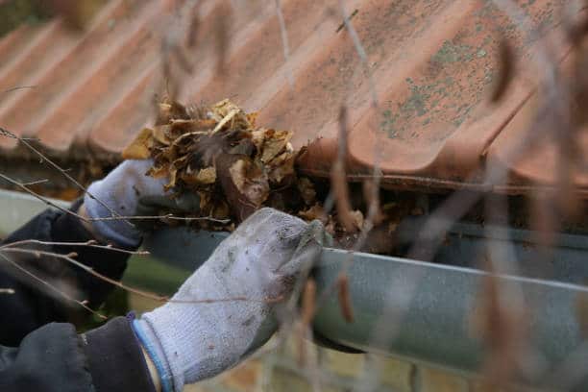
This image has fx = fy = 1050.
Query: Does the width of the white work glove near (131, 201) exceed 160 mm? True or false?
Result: false
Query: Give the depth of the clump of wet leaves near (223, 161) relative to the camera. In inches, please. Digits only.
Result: 37.4
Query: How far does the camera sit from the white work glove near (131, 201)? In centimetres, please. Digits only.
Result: 108.7
